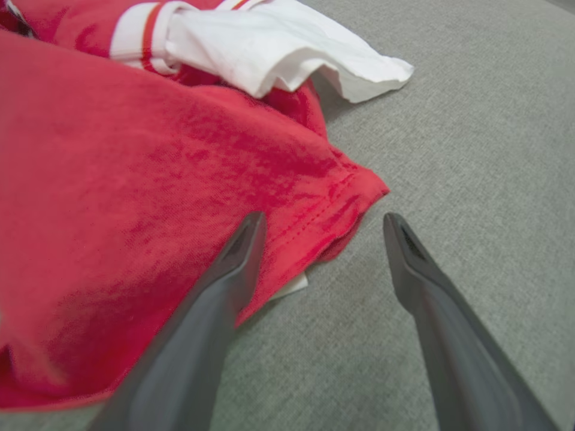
Question: depth from camera for the spot at pixel 549,370
No need to be exact. Reply in plain English.
Answer: 0.11 metres, roughly.

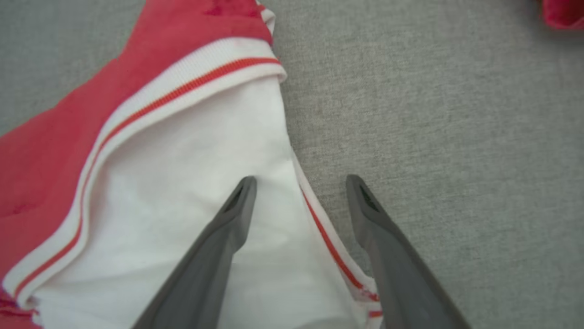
Question: depth from camera for the spot at pixel 299,80
No need to be exact. Reply in plain English.
Answer: 0.11 metres, roughly.

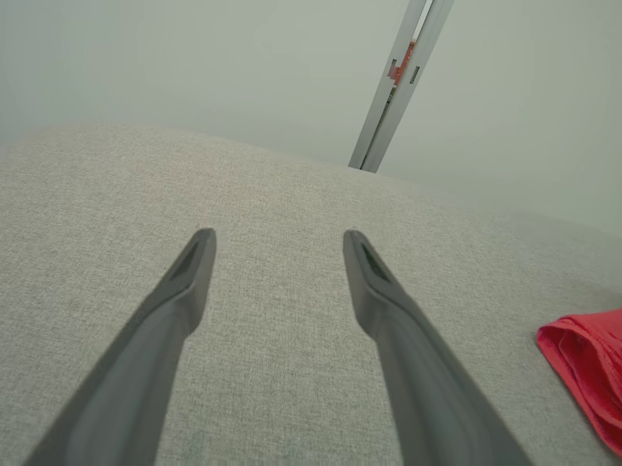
Question: depth from camera for the spot at pixel 529,241
No need to be exact. Reply in plain English.
Answer: 0.43 metres, roughly.

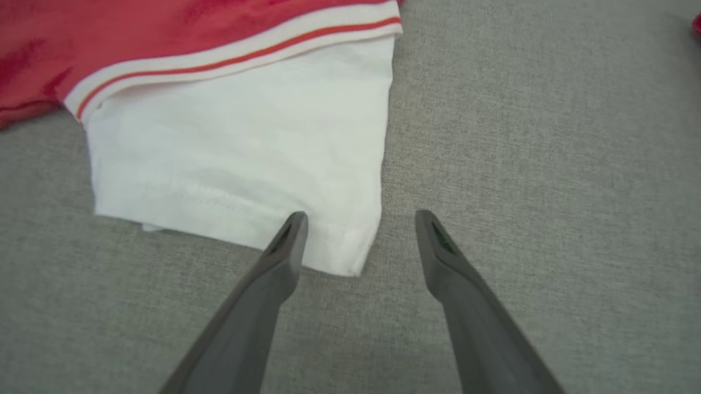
Question: depth from camera for the spot at pixel 202,282
No need to be exact. Reply in plain English.
Answer: 0.11 metres, roughly.

